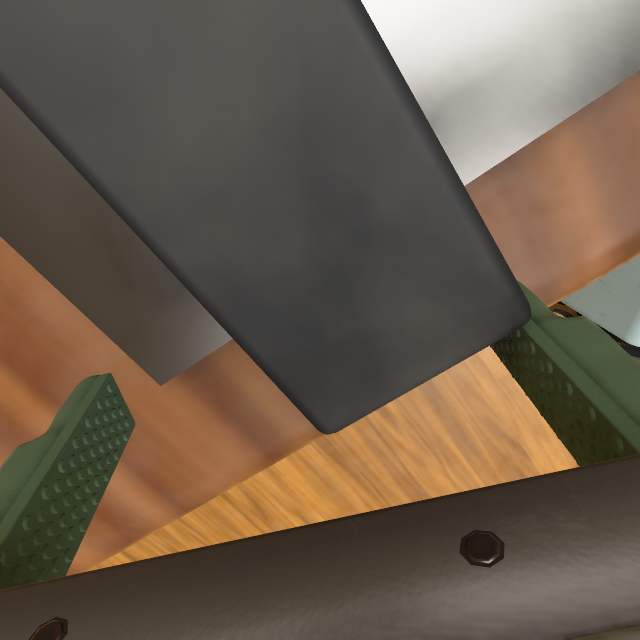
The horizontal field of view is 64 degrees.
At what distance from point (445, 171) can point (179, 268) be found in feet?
0.186

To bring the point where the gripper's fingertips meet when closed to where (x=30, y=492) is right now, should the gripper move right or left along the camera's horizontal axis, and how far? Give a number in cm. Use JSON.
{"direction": "left", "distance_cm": 5.5}

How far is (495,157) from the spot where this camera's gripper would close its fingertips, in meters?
0.093

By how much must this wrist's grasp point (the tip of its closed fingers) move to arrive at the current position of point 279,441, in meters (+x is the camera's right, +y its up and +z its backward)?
(-0.015, -0.050, -0.104)

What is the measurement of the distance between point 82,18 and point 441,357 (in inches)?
3.75

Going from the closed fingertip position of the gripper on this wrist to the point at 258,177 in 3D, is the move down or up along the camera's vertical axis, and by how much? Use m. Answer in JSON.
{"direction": "up", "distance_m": 0.038}

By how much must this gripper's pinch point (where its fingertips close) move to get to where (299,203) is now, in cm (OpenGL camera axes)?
(0.2, 3.4, 5.3)

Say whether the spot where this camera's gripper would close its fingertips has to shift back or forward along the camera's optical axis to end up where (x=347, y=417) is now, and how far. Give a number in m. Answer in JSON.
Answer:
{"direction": "back", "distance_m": 0.027}

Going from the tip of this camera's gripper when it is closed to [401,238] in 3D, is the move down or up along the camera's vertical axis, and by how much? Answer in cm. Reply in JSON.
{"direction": "up", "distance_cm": 2.8}

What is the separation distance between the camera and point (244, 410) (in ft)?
0.801

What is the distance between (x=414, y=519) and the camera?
61mm

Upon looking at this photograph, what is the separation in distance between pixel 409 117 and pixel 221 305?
0.053m

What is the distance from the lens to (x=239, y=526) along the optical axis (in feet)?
4.613

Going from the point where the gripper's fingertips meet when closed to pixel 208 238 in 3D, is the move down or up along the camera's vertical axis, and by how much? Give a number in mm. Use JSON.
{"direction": "up", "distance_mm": 28}

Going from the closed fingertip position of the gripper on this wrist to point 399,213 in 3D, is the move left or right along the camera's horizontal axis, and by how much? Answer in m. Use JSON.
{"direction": "right", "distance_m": 0.022}

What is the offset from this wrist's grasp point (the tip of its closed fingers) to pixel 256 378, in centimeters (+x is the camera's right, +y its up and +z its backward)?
(-2.4, -1.6, -8.4)

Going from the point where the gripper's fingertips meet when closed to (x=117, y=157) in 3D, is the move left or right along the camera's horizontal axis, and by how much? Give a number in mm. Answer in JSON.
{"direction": "left", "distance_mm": 31}

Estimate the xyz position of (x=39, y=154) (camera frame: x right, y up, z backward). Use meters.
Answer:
(-0.089, 0.052, -0.161)

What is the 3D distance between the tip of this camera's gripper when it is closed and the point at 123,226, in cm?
7.8

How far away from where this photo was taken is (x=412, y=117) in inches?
3.66
